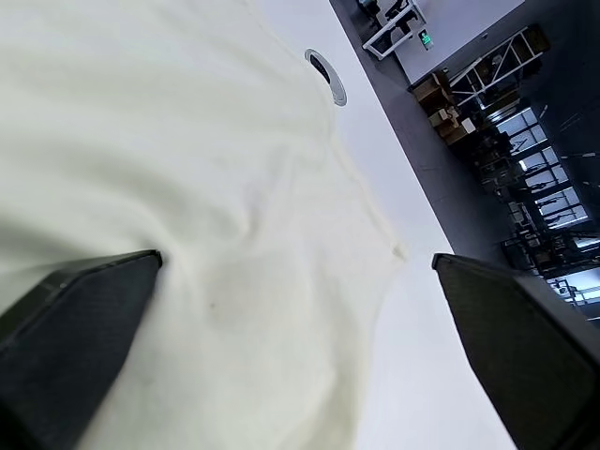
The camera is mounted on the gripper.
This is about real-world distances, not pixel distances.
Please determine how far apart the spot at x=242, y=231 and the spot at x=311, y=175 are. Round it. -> 8 cm.
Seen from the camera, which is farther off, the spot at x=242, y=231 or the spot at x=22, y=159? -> The spot at x=242, y=231.
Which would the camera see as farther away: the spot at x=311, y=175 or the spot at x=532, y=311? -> The spot at x=311, y=175.
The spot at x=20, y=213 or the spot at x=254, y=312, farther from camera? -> The spot at x=254, y=312.
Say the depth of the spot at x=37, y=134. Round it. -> 8 cm.
